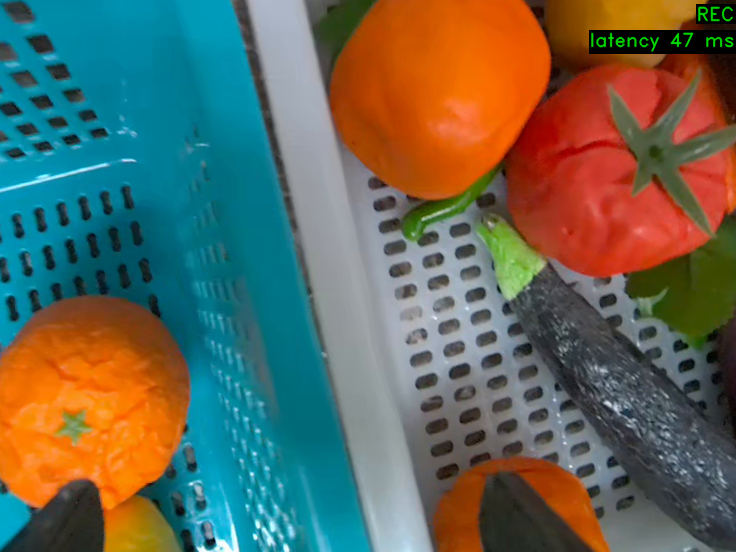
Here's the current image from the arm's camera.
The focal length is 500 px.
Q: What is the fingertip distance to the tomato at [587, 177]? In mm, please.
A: 151
